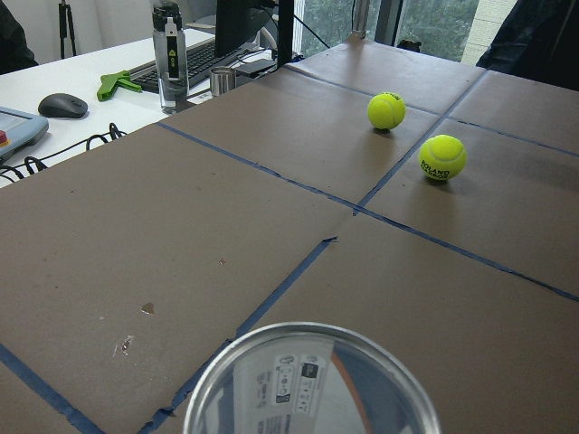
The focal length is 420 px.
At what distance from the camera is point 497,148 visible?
2.465 feet

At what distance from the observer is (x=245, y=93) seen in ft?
2.861

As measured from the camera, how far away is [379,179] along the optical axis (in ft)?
2.097

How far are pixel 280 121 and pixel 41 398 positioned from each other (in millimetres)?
577

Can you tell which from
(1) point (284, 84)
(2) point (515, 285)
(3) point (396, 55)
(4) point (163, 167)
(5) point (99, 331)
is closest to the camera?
(5) point (99, 331)

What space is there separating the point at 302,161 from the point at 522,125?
0.492 meters

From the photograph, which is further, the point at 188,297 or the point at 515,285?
the point at 515,285

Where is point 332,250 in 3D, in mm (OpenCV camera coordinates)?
(51, 37, 503)

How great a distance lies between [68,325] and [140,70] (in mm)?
963

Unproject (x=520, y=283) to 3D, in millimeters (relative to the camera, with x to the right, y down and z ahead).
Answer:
(264, 73, 480)

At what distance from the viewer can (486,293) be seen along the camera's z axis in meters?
0.463

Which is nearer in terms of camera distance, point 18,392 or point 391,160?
point 18,392

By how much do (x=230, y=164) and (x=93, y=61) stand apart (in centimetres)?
86.9

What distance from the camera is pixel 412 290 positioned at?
460mm

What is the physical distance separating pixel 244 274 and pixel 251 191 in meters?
0.164

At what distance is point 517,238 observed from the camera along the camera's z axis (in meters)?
0.546

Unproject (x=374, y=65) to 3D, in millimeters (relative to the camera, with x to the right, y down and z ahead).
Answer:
(218, -396, 1082)

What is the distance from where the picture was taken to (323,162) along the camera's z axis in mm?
670

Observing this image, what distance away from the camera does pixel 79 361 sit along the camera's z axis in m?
0.364

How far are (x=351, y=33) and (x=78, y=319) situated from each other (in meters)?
1.140

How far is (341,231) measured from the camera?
1.742 feet

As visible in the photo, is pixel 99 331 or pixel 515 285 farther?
pixel 515 285

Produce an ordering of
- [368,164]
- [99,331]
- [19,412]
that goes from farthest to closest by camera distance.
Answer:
[368,164] → [99,331] → [19,412]
